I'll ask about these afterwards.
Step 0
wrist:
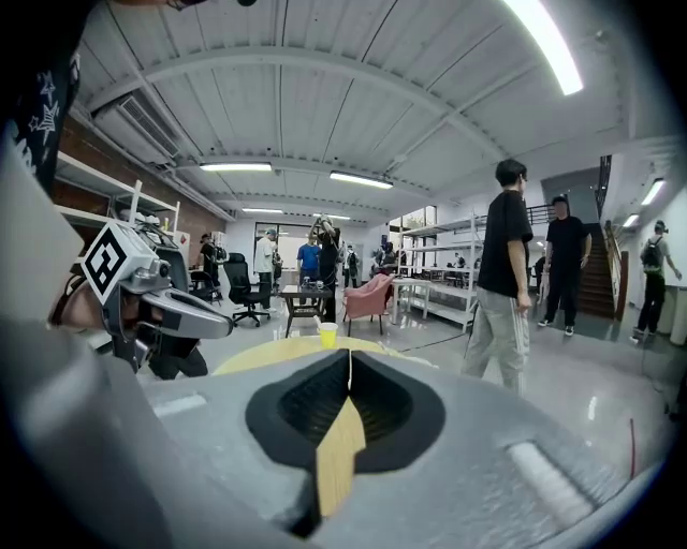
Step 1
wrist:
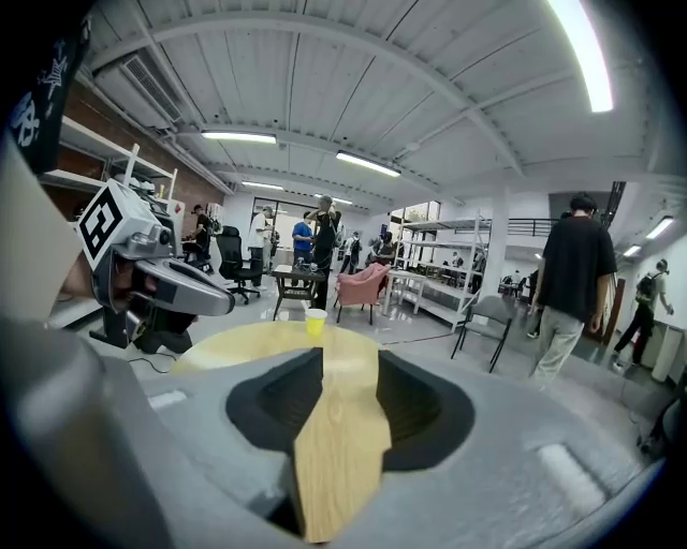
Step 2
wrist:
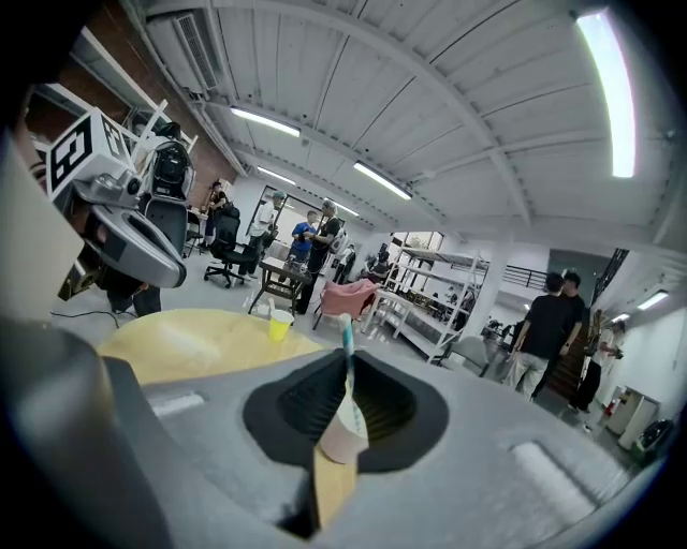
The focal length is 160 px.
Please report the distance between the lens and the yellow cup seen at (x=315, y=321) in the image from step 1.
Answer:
I'd estimate 0.52m.
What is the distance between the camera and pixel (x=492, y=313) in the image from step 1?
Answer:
It's about 1.54m away.
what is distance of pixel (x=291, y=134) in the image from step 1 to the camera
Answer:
Estimated at 2.27m.
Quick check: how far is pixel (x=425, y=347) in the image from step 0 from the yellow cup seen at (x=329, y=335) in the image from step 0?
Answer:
Somewhere around 1.89m.
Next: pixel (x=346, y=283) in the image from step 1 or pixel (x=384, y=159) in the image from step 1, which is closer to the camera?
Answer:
That's pixel (x=346, y=283) in the image from step 1.
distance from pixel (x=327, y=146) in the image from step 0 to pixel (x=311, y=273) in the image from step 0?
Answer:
Somewhere around 2.40m.
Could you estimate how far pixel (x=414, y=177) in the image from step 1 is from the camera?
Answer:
That's 3.19m.
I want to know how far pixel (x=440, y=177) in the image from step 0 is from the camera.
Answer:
That's 2.93m.
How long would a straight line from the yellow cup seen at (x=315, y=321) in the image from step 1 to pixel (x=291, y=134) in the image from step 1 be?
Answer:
My estimate is 3.21m.
